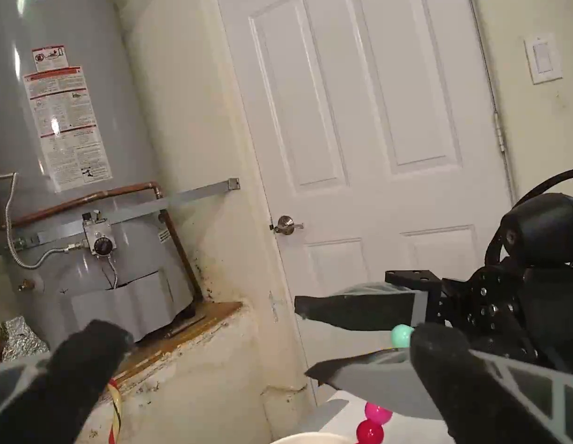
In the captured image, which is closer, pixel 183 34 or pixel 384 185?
pixel 384 185

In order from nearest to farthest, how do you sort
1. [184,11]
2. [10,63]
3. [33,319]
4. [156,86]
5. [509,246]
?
[509,246]
[10,63]
[33,319]
[184,11]
[156,86]

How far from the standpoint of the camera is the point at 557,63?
1.055 metres

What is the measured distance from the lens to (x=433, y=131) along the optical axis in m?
1.280

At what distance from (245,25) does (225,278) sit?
945 millimetres

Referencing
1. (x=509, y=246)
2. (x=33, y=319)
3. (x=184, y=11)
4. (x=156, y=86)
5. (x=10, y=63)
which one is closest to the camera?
(x=509, y=246)

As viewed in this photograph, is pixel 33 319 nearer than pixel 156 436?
No

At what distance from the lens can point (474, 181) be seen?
1.248m

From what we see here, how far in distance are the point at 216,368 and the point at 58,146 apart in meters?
0.918

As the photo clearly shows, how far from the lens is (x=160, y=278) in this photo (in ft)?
4.949

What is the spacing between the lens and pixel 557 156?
110.9cm

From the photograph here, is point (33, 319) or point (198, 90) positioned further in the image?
point (198, 90)

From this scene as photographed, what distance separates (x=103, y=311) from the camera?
136.7 centimetres

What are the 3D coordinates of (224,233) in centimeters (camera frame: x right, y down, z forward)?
(-23.6, 4.5, 175.7)

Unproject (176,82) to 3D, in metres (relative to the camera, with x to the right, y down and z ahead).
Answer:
(-0.412, -0.531, 1.695)

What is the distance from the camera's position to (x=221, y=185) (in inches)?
64.19

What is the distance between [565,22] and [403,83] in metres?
0.437

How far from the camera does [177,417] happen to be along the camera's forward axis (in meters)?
1.412

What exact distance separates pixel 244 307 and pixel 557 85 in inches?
49.76

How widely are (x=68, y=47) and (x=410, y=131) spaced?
1.113m

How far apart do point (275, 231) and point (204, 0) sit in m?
0.854

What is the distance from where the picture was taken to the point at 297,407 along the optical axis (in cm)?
173.9

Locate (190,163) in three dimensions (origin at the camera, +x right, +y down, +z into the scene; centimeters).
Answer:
(-36.4, -22.6, 174.3)
